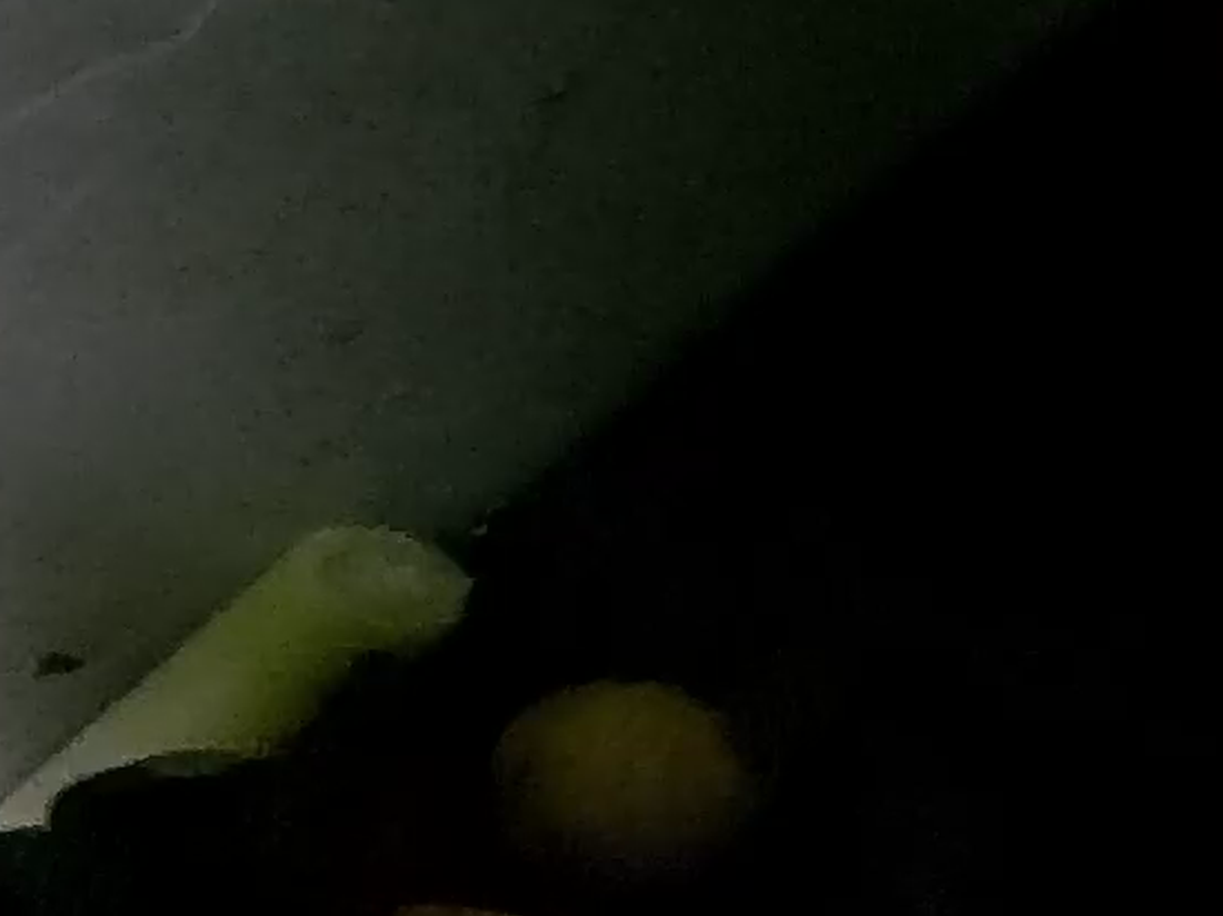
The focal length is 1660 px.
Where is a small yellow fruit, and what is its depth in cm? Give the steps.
Location: (617, 777)
Edge pixels: (499, 782), (750, 782)
Apparent span = 750 - 499 = 251 px
Physical span ≈ 2.5 cm
Distance from the camera = focal length * physical span / apparent span = 1660 * 2.5 / 251 = 16.5 cm
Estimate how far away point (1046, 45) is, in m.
0.206
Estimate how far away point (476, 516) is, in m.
0.198
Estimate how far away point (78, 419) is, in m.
0.155
